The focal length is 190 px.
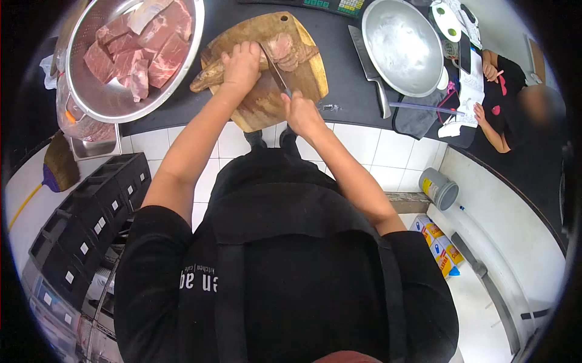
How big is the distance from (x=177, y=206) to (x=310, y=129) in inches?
10.24

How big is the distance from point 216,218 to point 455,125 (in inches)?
35.49

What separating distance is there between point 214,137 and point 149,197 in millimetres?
158

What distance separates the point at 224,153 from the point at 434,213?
200.2cm

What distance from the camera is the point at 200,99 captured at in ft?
1.392

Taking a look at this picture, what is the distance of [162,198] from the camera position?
0.203 meters

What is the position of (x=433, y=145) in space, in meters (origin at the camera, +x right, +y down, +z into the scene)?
(1.500, -0.463, 1.481)

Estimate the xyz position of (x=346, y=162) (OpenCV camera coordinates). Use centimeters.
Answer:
(10.1, -4.8, 31.9)

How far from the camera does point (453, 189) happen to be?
51.44 inches

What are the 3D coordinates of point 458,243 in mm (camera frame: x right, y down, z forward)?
(1532, 489, 1119)

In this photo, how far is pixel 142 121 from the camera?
414 millimetres

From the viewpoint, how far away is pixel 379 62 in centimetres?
41.4

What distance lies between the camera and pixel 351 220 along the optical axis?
202 millimetres

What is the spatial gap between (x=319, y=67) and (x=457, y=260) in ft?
5.981

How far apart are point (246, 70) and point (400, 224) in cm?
42.6

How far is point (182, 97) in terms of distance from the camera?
0.417 m

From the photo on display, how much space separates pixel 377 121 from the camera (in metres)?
0.512

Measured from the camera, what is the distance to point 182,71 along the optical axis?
0.893ft
